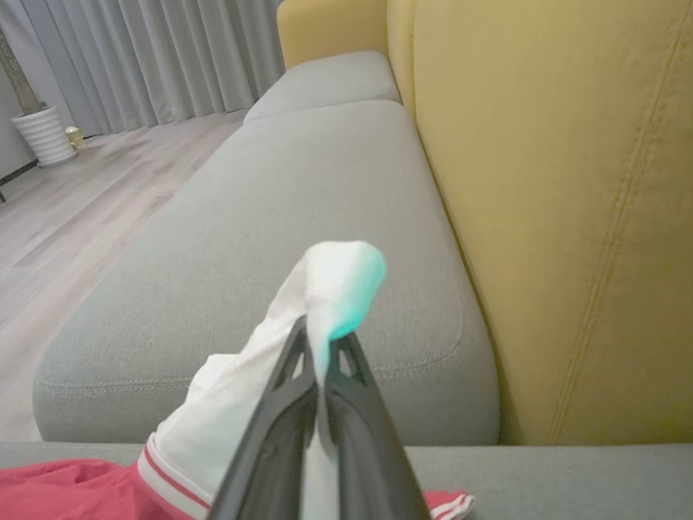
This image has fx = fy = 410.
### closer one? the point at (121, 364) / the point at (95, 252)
point at (121, 364)

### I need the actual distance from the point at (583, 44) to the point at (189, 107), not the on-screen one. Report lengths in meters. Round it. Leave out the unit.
3.8

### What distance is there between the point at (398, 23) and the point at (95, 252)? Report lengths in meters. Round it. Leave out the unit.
1.4

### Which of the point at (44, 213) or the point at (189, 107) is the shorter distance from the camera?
point at (44, 213)

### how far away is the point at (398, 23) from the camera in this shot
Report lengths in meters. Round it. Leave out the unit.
1.5

